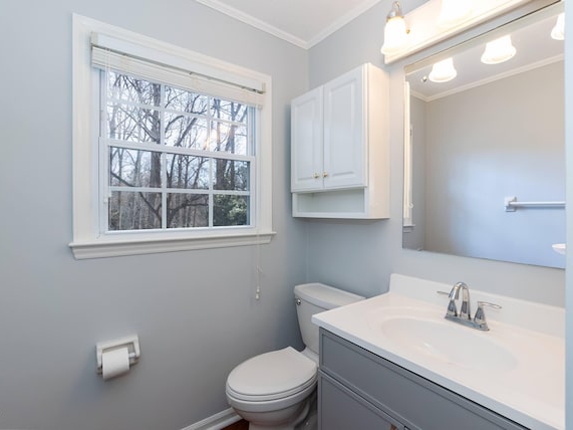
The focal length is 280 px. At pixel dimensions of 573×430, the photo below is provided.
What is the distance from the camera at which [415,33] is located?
4.32ft

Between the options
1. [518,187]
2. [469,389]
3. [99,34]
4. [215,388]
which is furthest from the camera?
[215,388]

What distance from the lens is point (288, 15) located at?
1.69 metres

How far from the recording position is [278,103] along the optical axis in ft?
6.12

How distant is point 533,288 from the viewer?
1.03 metres

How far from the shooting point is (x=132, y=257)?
1.39 meters

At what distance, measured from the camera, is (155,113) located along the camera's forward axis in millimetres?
1487

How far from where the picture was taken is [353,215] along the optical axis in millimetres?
1498

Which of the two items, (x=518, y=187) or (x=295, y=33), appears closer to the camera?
(x=518, y=187)

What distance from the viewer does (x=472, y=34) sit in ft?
3.85

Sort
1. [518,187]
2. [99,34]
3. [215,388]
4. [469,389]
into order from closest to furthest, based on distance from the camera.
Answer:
[469,389] < [518,187] < [99,34] < [215,388]

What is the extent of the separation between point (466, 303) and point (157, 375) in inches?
60.0

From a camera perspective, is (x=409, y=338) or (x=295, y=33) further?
(x=295, y=33)

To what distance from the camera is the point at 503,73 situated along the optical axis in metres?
1.10

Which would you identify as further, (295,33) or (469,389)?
(295,33)

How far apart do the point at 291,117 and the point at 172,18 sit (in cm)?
84

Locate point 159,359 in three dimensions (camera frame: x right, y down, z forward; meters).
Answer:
(-0.67, 0.76, 1.45)

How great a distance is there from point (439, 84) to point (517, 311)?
3.38ft

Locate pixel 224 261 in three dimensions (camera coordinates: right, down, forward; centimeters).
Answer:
(-37, 28, 166)

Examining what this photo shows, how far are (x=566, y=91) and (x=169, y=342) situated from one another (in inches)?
68.2

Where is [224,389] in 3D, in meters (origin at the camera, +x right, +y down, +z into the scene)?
(-0.38, 1.06, 1.67)

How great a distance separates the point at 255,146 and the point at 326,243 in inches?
31.8

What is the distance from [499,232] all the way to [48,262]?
189cm
